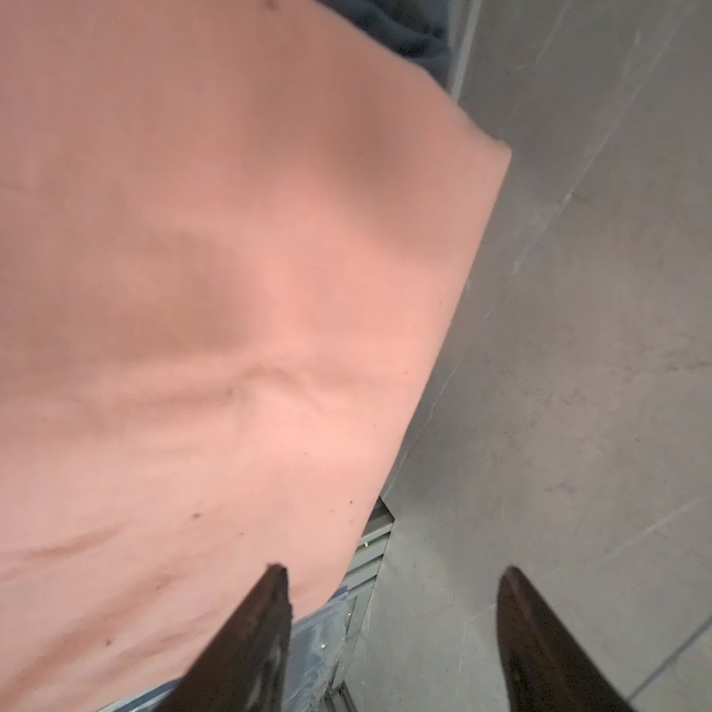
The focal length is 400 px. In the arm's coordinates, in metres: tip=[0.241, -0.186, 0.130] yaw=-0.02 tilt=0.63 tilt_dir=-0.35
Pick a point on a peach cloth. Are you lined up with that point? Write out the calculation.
Peach cloth: at (174, 201)
Spot straight below the gripper: (285, 412)
Gap right in the picture: about -0.012 m
Gap up in the picture: about 0.067 m
Picture right, in the arm's axes = (cos(yaw), sin(yaw)) = (cos(-0.02), sin(-0.02)) = (1.000, -0.020)
Picture up, in the arm's axes = (-sin(yaw), cos(yaw)) = (0.020, 1.000)
Move = gap right * picture right + gap up * picture up = -0.012 * (1.000, -0.020) + 0.067 * (0.020, 1.000) = (-0.011, 0.067) m
Goal = tip + move = (0.241, -0.186) + (-0.011, 0.067) = (0.230, -0.119) m
Length of the move = sqrt((-0.011)^2 + 0.067^2) = 0.068 m
Lined up (within 0.02 m)? 0.068 >= 0.02, so no
